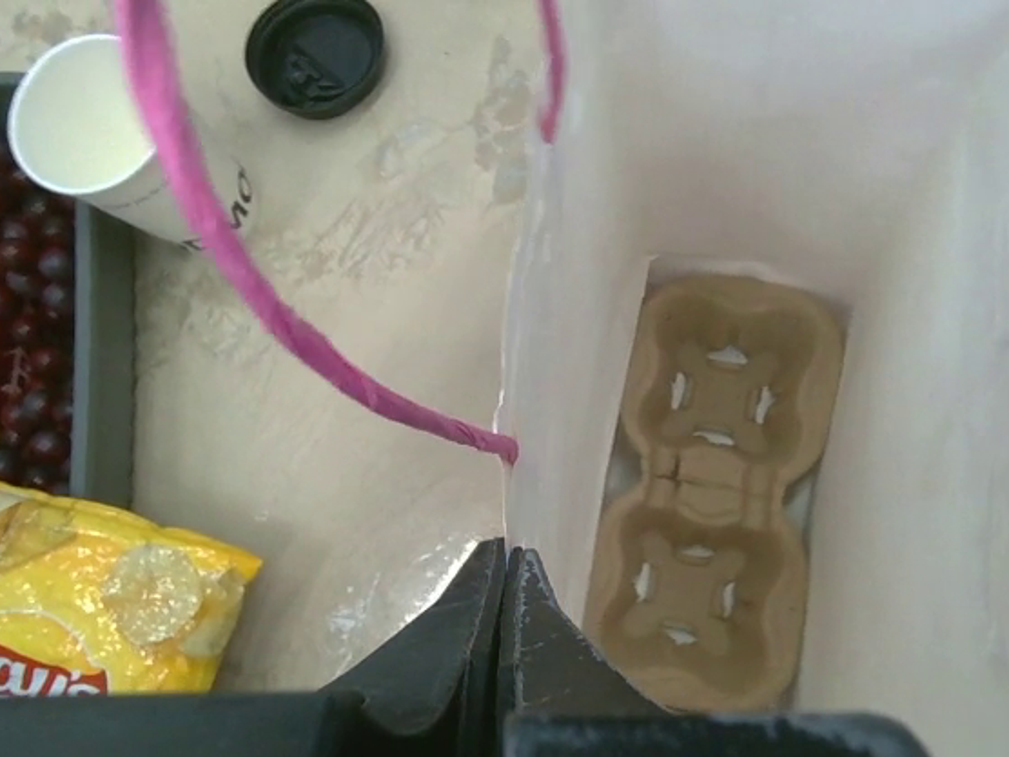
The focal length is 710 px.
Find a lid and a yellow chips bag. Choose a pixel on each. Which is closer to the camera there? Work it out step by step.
Lid: at (314, 53), depth ≈ 46.3 cm
Yellow chips bag: at (82, 598), depth ≈ 34.3 cm
Comparison: 34.3 < 46.3
Answer: yellow chips bag
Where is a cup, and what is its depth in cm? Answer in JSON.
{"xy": [82, 144], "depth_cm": 35.6}
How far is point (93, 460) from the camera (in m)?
0.385
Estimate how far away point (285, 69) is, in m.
0.464
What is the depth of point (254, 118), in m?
0.468
